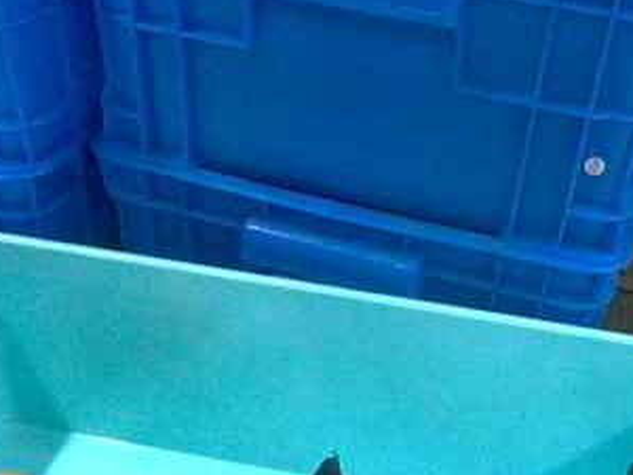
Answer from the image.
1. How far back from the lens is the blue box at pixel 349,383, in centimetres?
33.4
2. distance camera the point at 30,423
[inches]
15.1
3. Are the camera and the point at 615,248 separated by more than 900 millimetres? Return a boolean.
false
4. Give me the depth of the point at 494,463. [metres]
0.337
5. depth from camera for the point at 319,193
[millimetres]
476
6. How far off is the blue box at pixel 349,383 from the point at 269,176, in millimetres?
177
